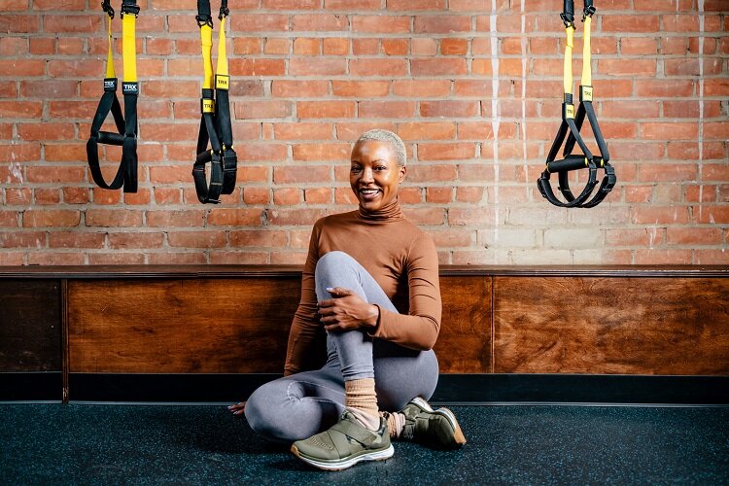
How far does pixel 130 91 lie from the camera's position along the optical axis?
6.31ft

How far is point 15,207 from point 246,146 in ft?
3.28

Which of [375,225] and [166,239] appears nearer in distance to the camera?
[375,225]

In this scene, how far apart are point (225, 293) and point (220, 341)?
0.19 m

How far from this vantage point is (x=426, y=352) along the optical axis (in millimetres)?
1961

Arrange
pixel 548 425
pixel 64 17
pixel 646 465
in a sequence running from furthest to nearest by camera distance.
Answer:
pixel 64 17 → pixel 548 425 → pixel 646 465

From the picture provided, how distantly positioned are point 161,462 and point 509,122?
1807 millimetres

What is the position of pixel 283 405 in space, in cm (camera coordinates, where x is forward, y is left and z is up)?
(181, 24, -47)

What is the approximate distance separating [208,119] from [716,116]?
2.03m

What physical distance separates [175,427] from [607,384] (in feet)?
5.21

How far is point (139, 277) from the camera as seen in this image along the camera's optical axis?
7.72ft

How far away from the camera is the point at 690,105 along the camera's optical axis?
8.38ft

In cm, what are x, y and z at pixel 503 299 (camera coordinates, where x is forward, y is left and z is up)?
(234, -52, -21)

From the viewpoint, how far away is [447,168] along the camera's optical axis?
2.58 m

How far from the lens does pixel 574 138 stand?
6.76ft

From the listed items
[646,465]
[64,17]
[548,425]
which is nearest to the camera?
[646,465]

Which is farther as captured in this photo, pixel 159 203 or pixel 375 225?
pixel 159 203

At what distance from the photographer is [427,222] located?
8.48 feet

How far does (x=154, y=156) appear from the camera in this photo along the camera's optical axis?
2.59 meters

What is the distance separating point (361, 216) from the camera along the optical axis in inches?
81.4

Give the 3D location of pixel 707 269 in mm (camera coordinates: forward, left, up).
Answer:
(2352, -1295, -101)

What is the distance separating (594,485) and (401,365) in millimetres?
615
